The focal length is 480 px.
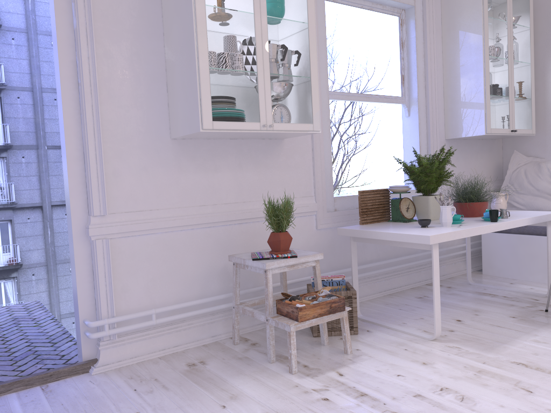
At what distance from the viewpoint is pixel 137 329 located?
2697 mm

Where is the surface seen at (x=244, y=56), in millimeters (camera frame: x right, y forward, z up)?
(-172, 2601, 817)

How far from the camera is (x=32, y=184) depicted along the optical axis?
538cm

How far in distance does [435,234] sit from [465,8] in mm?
2427

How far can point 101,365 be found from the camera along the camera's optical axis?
2.54 metres

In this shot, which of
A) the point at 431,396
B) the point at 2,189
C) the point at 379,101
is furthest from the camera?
the point at 2,189

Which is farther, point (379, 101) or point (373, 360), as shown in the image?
point (379, 101)

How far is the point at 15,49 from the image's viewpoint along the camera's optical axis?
5.26 m

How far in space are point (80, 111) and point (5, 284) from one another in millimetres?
3592

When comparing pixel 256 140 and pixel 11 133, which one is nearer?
pixel 256 140

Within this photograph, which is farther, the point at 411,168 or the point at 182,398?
the point at 411,168

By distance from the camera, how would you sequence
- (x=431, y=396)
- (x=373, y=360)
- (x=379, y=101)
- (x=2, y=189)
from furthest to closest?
(x=2, y=189), (x=379, y=101), (x=373, y=360), (x=431, y=396)

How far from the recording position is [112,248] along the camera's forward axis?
261 centimetres

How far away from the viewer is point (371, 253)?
377 centimetres

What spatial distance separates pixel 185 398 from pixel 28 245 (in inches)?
158

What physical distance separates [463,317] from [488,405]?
1.22 metres

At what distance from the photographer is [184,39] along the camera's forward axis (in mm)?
2539

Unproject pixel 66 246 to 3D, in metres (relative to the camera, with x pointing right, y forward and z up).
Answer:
(-2.45, 5.60, -0.47)

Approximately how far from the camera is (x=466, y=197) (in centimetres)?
345

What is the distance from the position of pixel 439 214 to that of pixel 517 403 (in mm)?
1576

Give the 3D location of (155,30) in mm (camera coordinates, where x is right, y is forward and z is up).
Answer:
(-686, 2720, 1005)

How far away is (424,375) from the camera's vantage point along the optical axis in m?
2.27

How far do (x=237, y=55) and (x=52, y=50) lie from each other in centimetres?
385
